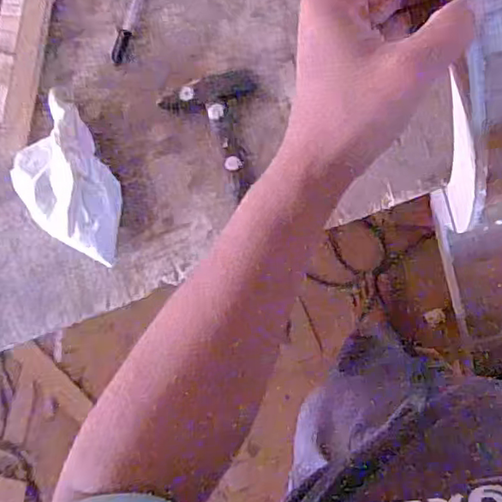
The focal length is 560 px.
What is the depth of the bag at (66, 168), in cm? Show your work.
Edge pixels: (51, 91), (111, 266)
Actual span ≈ 19.1 cm
Span in pixels = √((111 - 51)² + (266 - 91)²) = 185 px
Distance = focal length × actual span / span in pixels = 560 × 19.1 / 185 = 57.8 cm
